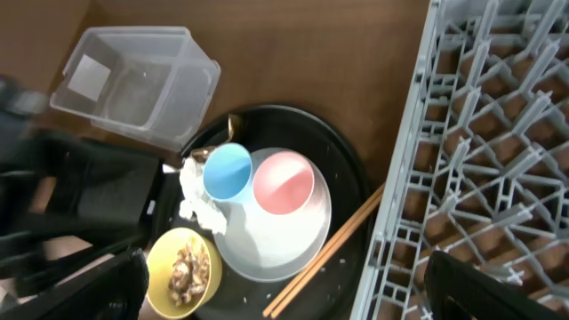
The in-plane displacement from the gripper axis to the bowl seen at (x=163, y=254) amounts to 7 inches left and 10 inches down.
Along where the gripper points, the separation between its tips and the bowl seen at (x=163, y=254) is 11 inches.
